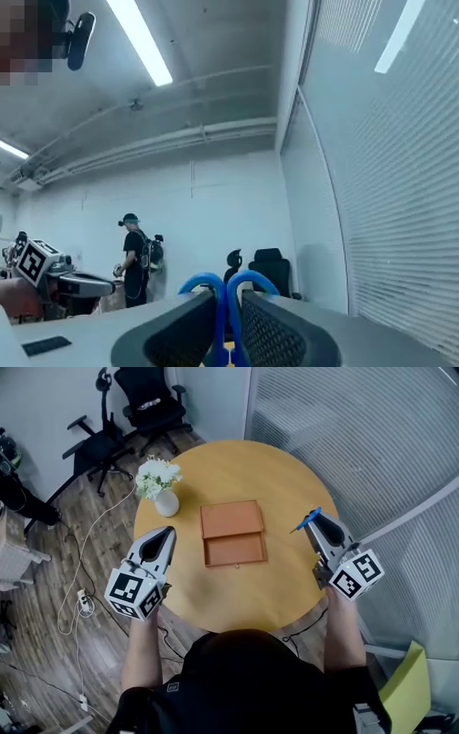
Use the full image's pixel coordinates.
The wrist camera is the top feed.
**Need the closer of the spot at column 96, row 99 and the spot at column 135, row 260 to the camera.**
the spot at column 135, row 260

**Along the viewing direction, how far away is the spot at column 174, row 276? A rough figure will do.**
2.1 meters

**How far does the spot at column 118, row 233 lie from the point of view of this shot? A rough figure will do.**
2.4 meters

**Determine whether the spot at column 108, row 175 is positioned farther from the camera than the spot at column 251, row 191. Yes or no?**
yes

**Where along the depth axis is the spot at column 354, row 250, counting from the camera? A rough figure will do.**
0.7 meters

